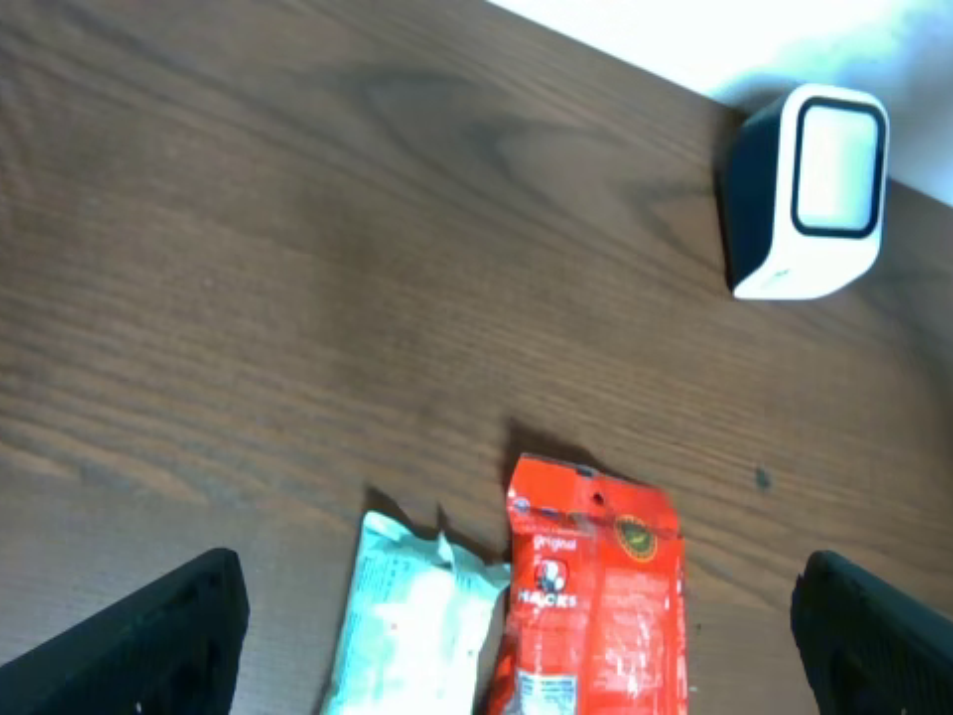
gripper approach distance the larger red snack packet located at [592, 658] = 160 millimetres
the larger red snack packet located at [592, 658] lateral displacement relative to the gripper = right by 41 millimetres
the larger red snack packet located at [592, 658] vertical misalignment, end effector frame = down by 214 millimetres
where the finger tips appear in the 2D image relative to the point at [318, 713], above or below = above
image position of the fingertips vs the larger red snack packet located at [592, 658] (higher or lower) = higher
